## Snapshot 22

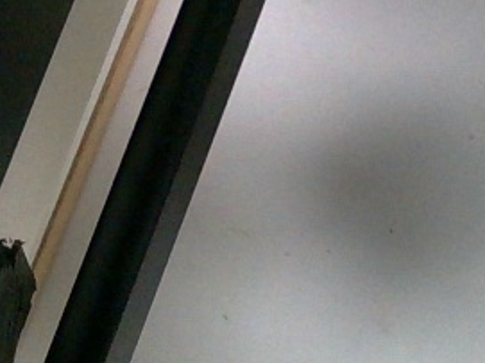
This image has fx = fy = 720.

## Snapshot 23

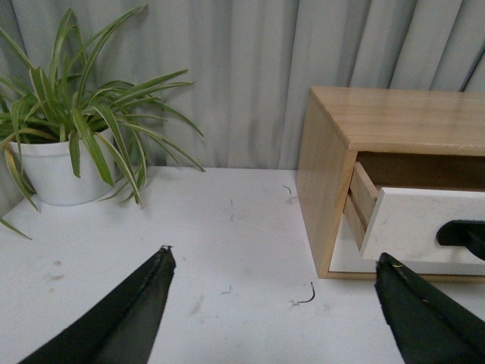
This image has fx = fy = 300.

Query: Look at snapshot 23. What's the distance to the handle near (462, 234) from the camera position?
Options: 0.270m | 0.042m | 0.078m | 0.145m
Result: 0.270m
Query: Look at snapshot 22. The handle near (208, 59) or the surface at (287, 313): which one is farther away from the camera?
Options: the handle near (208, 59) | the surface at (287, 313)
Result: the surface at (287, 313)
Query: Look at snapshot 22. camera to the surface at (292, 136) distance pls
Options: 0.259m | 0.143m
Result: 0.259m
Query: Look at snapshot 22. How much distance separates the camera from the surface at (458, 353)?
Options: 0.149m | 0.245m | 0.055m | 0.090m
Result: 0.245m
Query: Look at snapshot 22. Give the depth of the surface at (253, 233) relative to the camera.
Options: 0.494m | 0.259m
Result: 0.259m
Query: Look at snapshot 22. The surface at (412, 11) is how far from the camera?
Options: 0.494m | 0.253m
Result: 0.253m
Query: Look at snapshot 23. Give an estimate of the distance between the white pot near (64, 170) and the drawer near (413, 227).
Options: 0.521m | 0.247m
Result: 0.521m
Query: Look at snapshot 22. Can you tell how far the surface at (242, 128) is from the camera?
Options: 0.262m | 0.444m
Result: 0.262m
